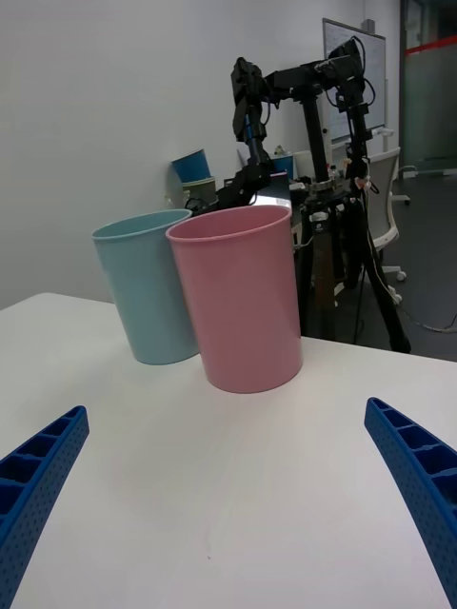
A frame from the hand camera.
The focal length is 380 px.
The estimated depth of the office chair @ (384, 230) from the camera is 235.1 centimetres.
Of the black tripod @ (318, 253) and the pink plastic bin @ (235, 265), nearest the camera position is the pink plastic bin.
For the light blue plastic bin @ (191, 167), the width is 17.9 centimetres.
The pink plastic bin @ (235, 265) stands 21.8 centimetres high.
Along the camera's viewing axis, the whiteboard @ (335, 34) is 301.9 centimetres out.
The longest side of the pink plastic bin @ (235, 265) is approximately 26.5 centimetres.
